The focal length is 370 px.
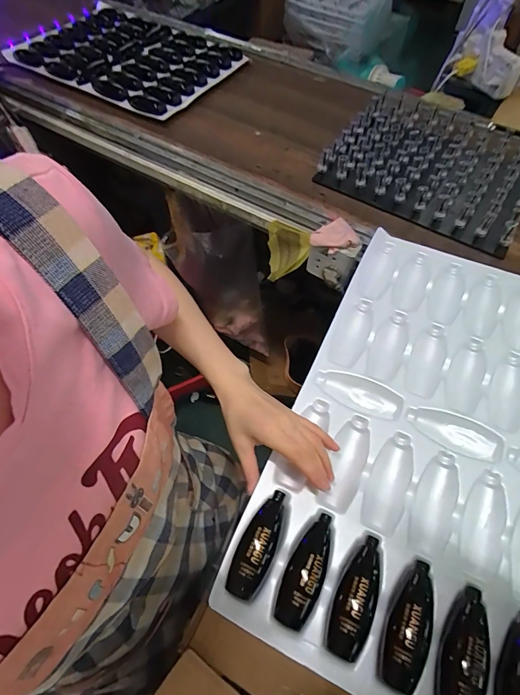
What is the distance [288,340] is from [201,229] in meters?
0.510

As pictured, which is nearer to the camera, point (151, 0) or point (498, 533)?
point (498, 533)

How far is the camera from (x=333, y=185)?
0.755 m

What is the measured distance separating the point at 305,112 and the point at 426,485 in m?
0.910

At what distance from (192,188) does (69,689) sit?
84.3cm

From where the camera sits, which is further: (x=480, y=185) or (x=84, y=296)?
(x=480, y=185)

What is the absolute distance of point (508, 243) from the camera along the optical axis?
63.3 centimetres

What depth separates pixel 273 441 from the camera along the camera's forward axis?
38.0cm

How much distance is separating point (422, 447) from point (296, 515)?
0.537 feet

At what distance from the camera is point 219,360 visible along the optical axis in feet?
1.398

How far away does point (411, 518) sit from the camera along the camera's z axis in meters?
0.381

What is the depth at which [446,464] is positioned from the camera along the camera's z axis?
0.409 metres

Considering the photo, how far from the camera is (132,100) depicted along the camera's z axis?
2.994 feet

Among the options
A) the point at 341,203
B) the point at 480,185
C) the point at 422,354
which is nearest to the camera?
the point at 422,354

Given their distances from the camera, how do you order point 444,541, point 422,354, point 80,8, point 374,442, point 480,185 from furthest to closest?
point 80,8 → point 480,185 → point 422,354 → point 374,442 → point 444,541

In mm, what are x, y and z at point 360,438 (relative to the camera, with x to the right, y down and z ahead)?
(119, 108, 432)

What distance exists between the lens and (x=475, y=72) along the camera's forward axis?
0.901m

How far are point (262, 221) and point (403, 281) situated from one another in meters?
0.349

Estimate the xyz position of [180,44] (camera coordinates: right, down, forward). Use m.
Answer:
(-0.214, -0.825, 1.051)

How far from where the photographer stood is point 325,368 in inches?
18.86

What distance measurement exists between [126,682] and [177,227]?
905 millimetres

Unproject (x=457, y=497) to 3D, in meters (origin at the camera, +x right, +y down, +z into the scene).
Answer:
(0.214, 0.162, 0.391)
